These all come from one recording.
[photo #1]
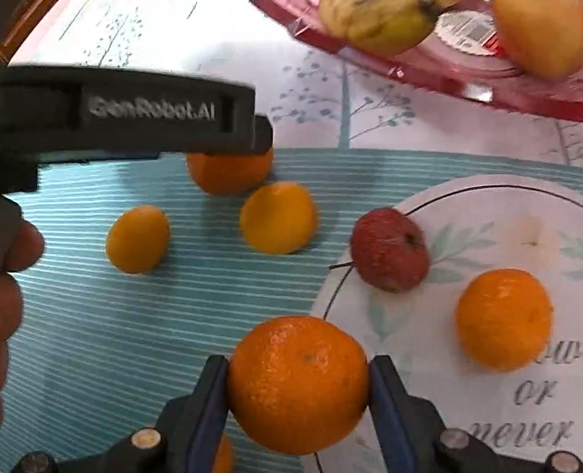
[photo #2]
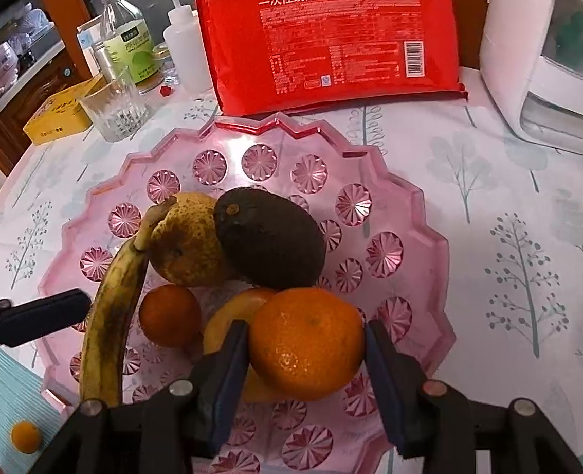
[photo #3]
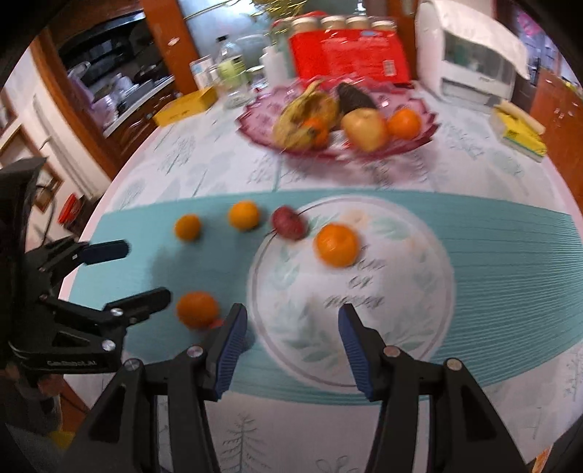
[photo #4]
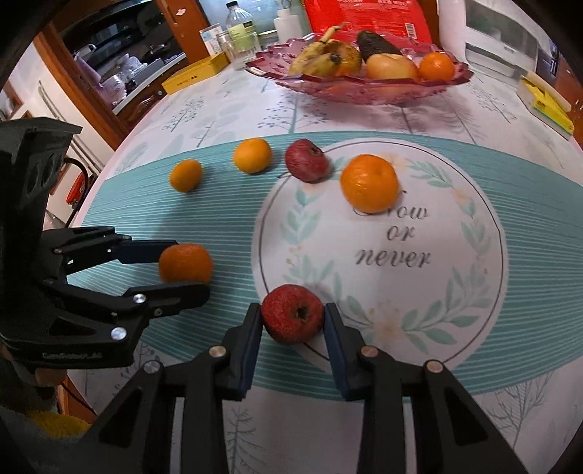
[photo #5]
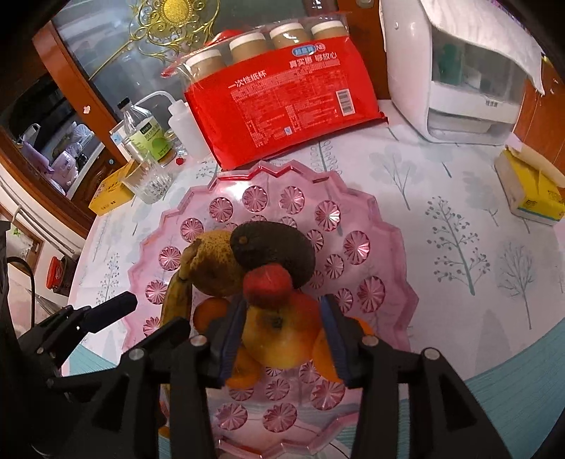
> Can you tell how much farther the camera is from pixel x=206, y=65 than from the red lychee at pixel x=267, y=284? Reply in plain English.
6.6 centimetres.
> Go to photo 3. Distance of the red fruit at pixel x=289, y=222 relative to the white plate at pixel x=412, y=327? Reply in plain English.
Just about 15.0 centimetres.
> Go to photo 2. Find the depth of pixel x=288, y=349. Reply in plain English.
Close to 10.3 centimetres.
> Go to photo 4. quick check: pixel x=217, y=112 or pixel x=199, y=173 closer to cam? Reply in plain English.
Pixel x=199, y=173 is nearer the lens.
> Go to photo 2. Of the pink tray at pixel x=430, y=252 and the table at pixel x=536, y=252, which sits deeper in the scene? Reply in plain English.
The table lies farther out.
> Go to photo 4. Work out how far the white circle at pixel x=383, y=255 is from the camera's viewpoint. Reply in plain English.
Its depth is about 13.8 centimetres.
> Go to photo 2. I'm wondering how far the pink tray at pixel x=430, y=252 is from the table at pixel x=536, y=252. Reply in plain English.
14.6 centimetres or so.
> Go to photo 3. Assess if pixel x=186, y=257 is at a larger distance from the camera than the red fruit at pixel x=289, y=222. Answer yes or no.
yes
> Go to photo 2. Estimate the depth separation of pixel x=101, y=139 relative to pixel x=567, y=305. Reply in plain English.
Looks like 20.3 centimetres.
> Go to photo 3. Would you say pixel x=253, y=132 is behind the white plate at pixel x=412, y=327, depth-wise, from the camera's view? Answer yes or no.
yes
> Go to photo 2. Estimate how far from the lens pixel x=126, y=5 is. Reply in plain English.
About 32.5 centimetres from the camera.
